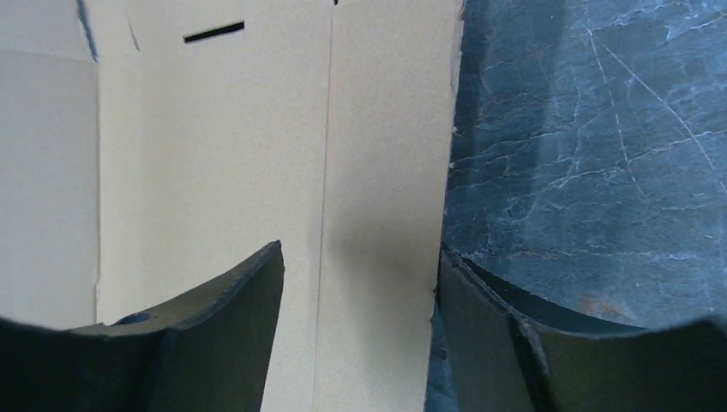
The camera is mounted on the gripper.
Looking at this photo, what's the depth of the spot at (419, 289) (inches)? A rough figure will do. Leave out the unit.

7

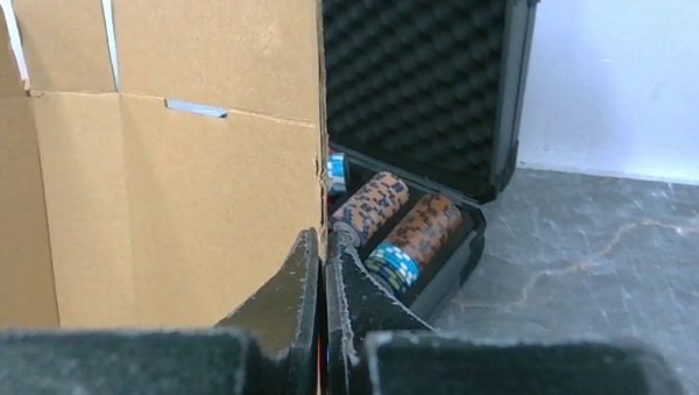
Looking at this photo, what's the depth of the spot at (284, 294) (inches)? A rough figure will do. Leave out the unit.

4

